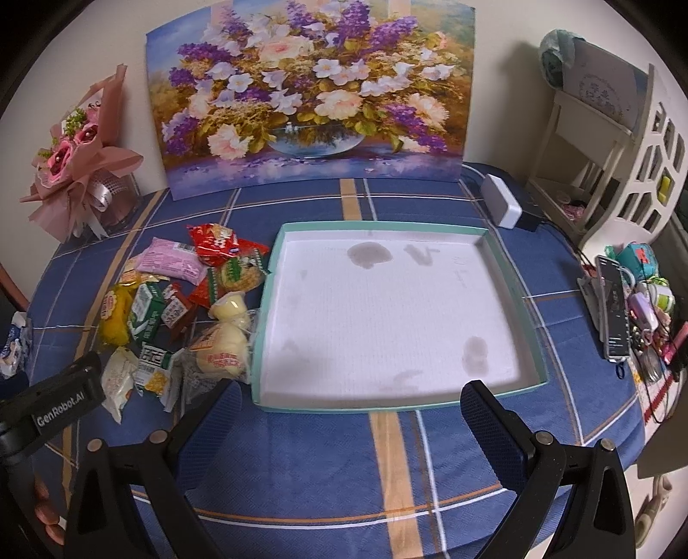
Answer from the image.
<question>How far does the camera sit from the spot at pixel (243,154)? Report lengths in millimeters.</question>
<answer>395 mm.</answer>
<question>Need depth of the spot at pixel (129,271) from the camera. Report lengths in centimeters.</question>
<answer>29.0 cm.</answer>
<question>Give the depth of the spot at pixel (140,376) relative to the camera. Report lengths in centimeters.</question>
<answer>20.8 cm.</answer>
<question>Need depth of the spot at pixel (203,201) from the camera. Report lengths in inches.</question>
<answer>16.7 in.</answer>
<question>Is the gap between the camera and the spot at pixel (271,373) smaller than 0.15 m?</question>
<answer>Nope.</answer>
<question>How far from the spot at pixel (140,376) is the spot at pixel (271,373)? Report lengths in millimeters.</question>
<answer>149 mm.</answer>
